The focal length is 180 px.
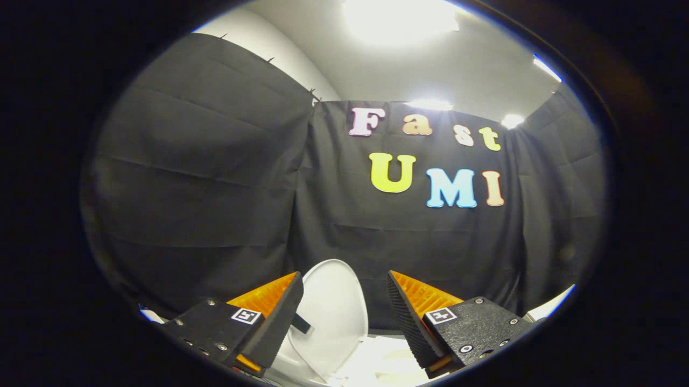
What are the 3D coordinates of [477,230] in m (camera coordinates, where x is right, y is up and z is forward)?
(0.845, -0.228, 0.951)

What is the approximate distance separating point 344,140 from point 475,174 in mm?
989

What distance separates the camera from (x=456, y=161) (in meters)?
1.069

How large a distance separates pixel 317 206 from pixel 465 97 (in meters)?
3.143

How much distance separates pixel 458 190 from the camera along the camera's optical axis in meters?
1.024

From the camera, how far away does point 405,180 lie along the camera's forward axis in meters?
1.088

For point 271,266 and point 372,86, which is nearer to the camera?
point 271,266

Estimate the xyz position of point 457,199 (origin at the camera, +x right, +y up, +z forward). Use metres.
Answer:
(0.703, 0.012, 1.014)

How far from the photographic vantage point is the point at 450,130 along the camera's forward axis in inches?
44.75

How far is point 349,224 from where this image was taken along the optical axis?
1.048 metres

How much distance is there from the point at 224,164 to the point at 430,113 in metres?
1.499

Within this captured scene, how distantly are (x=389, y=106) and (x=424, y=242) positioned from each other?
4.084ft

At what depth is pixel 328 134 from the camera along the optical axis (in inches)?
46.22

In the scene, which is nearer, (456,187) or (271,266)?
(271,266)

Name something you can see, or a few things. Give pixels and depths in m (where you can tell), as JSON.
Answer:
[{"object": "creased black cloth wall", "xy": [226, 199], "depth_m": 0.656}, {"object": "pale white toilet bowl", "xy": [385, 365]}]

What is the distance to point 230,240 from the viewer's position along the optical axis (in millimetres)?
670

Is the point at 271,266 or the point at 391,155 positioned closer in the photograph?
the point at 271,266

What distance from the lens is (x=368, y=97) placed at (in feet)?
9.462
